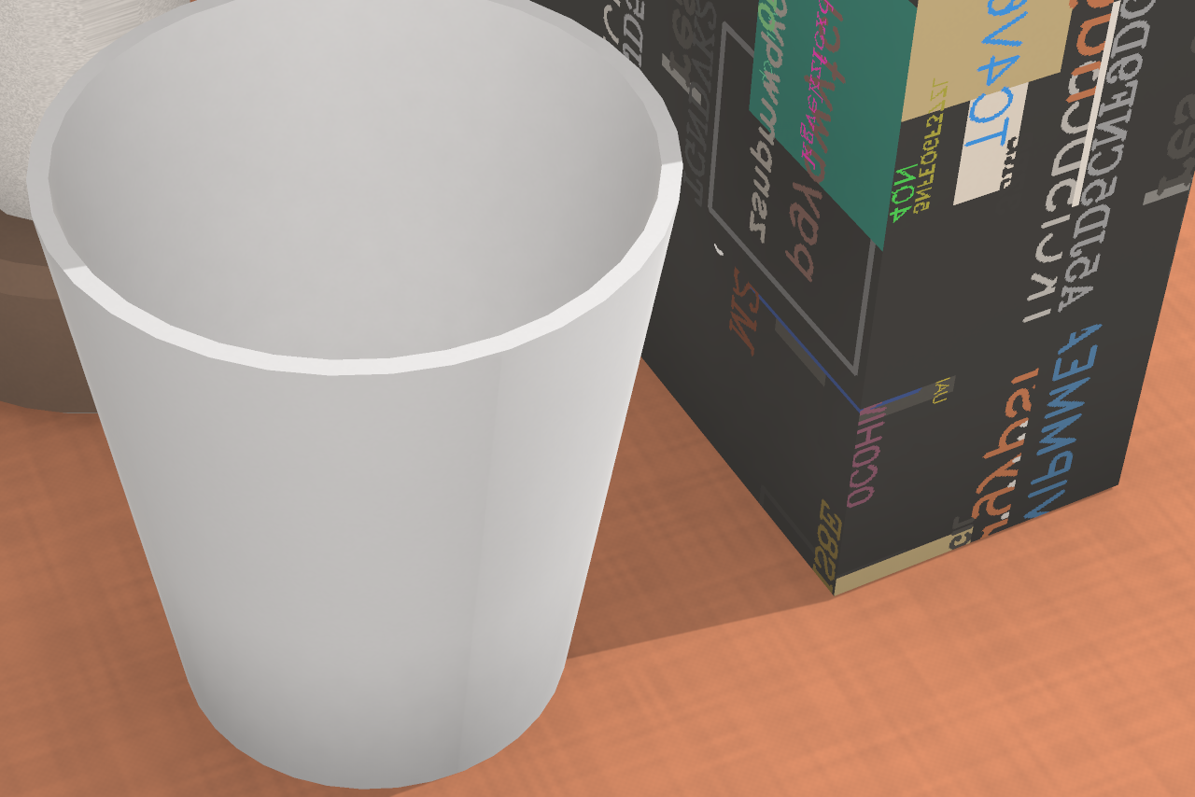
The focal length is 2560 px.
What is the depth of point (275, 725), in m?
0.396
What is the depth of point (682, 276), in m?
0.453
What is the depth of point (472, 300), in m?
0.420
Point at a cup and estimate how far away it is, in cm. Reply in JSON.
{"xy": [361, 229], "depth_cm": 41.5}
